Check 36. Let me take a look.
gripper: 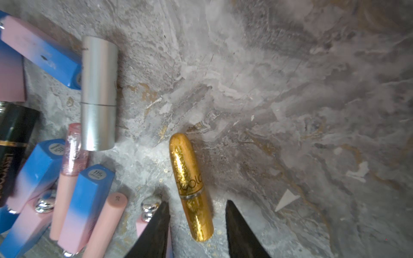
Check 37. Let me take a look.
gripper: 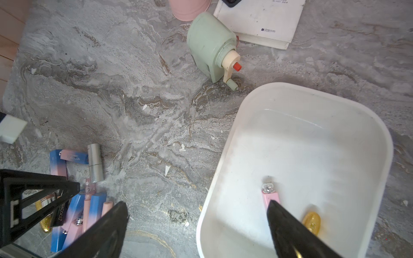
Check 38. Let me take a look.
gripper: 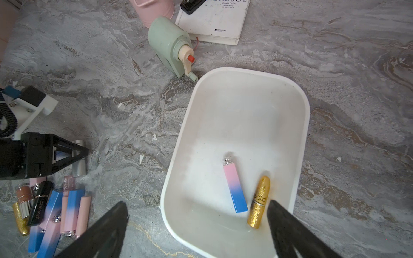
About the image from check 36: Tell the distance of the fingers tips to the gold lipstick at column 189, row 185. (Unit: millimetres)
I'd put it at 16 mm.
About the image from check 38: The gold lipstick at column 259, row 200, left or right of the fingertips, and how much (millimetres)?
For the gold lipstick at column 259, row 200: 95 mm to the right.
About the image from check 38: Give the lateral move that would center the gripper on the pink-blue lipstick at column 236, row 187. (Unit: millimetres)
Close to 59 mm to the right.
